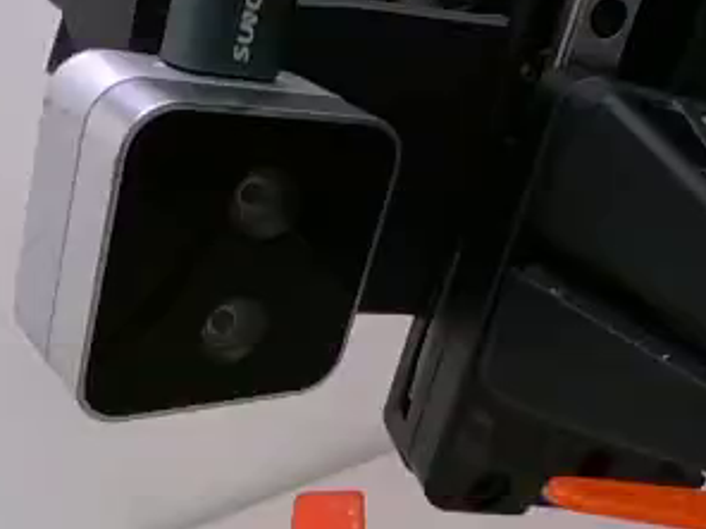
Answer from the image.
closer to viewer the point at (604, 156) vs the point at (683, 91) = the point at (604, 156)
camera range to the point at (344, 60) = 13.6 centimetres
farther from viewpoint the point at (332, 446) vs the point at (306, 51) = the point at (332, 446)
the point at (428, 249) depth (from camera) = 15.6 centimetres
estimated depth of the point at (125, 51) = 11.7 centimetres
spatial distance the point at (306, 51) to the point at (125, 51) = 2.7 centimetres
